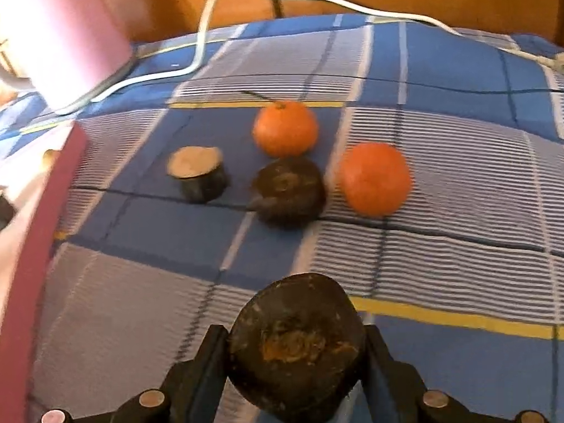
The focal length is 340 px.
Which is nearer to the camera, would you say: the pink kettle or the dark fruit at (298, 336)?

The dark fruit.

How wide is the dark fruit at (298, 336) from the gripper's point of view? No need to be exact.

Approx. 0.04 metres.

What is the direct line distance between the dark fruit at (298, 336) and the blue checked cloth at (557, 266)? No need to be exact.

Approx. 0.14 metres.

